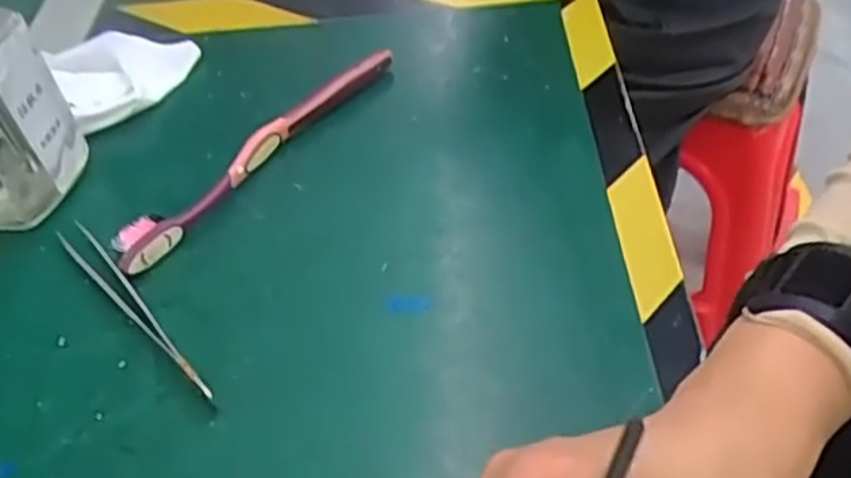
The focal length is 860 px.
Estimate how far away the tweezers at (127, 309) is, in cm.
34.6
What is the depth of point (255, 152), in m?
0.399
